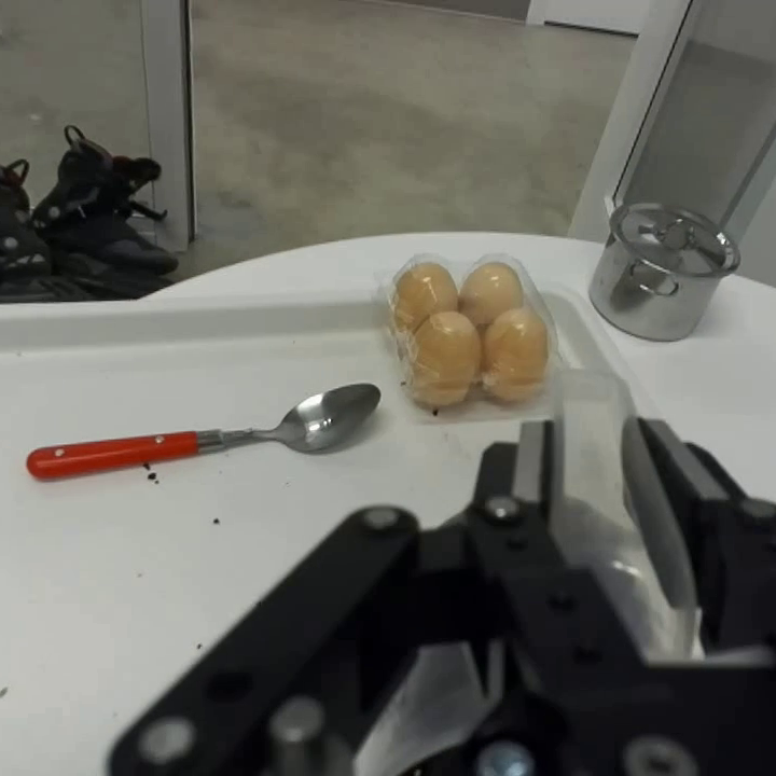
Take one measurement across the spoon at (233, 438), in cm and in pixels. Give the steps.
Real span ≈ 18.0 cm
Edges: (40, 478), (373, 410)
Span in pixels = √((373 - 40)² + (478 - 410)²) = 340 px
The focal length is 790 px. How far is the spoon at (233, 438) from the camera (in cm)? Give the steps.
Depth = focal length · real span / span in pixels = 790 · 18.0 / 340 = 41.8 cm
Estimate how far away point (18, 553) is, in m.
0.391
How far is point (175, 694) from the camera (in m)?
0.090
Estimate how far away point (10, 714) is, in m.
0.338
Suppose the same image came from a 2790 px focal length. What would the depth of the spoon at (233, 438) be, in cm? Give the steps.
Depth = focal length · real span / span in pixels = 2790 · 18.0 / 340 = 147.7 cm
